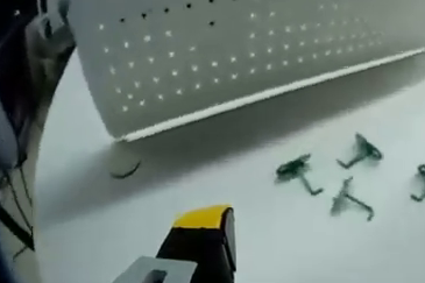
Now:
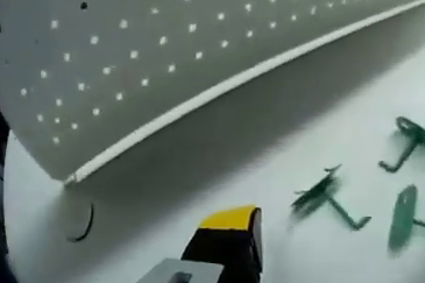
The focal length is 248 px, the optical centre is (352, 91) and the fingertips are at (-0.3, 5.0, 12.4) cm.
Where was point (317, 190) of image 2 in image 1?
[293, 166]
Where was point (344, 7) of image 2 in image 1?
[339, 55]
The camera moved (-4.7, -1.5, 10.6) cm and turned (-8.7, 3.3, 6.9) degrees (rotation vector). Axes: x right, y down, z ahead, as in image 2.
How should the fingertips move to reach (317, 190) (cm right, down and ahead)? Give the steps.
Same point in image 1: (293, 166)
Lens distortion: small
Without the rotation = (293, 166) rotated by (8.7, -3.3, -6.9) degrees = (287, 134)
Shift in y = 134 - 190 = -56 px
Pixels from centre = 134 - 91 = 43 px
Depth = (focal length × move down - pixels from centre × move ahead) / shift = (248 × (-1.5) - 43 × 10.6) / (-56) = (-372 - 455.8) / (-56) = -827.8 / (-56) = 14.8 cm
Right of the camera ≈ -2.2 cm
Down from the camera ≈ 6.3 cm
From the fingertips = (right, down, depth) - fingertips = (-2.2, 6.3, 14.8) - (-0.3, 5.0, 12.4) = (-1.9, 1.3, 2.4) cm
Would closing now pinch that exact spot? no
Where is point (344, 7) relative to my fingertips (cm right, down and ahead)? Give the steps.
Same point in image 1: (339, 55)
Lens distortion: small
Without the rotation = (339, 55) rotated by (8.7, -3.3, -6.9) degrees = (317, 18)
Shift in x = 317 - 344 = -27 px
Pixels from centre = 317 - 352 = -35 px
Depth = (focal length × move right - pixels from centre × move ahead) / shift = (248 × (-4.7) - (-35) × 10.6) / (-27) = (-1165.6 - (-371)) / (-27) = -794.6 / (-27) = 29.4 cm
Right of the camera ≈ -1.0 cm
Down from the camera ≈ -10.4 cm
From the fingertips = (right, down, depth) - fingertips = (-1.0, -10.4, 29.4) - (-0.3, 5.0, 12.4) = (-0.7, -15.4, 17.0) cm
Would closing now pinch that exact spot? no
